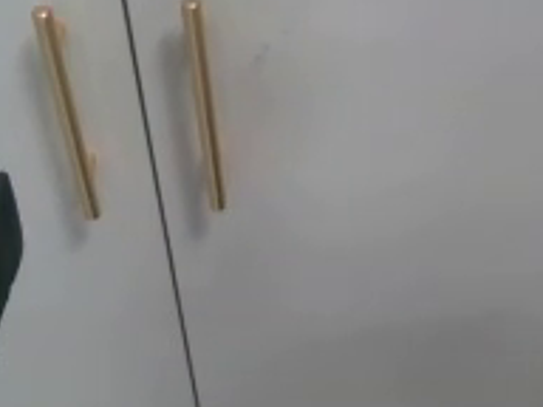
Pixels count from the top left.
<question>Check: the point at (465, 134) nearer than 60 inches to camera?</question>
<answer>yes</answer>
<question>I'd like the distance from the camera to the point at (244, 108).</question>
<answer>approximately 22.3 inches</answer>
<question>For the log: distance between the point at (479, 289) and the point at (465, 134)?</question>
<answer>approximately 5.9 inches</answer>
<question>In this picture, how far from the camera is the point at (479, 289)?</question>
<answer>approximately 27.2 inches</answer>
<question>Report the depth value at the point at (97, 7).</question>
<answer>approximately 20.3 inches</answer>
